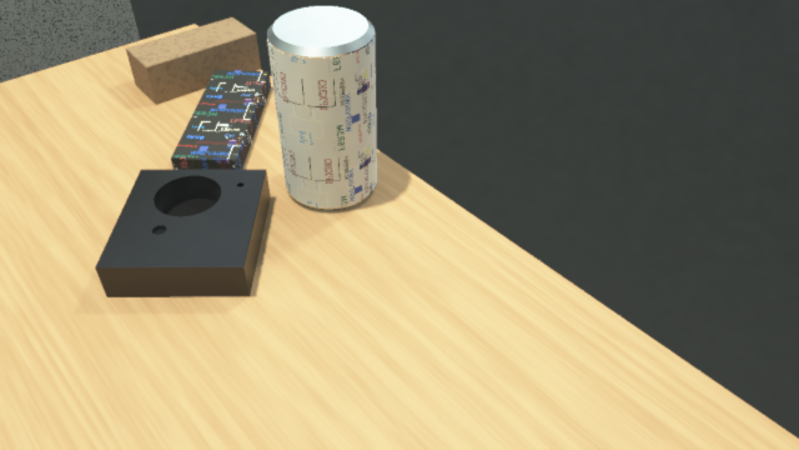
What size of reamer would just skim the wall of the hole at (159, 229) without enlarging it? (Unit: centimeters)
0.9 centimetres.
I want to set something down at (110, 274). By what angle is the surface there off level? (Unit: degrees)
89°.
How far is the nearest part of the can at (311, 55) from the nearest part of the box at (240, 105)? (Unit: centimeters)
3.6 centimetres.
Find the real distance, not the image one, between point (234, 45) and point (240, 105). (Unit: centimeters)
8.1 centimetres.
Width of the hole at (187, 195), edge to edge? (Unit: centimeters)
4.3 centimetres.
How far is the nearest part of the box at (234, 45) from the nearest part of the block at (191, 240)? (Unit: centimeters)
12.8 centimetres.
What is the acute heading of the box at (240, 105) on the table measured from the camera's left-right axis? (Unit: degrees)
88°.
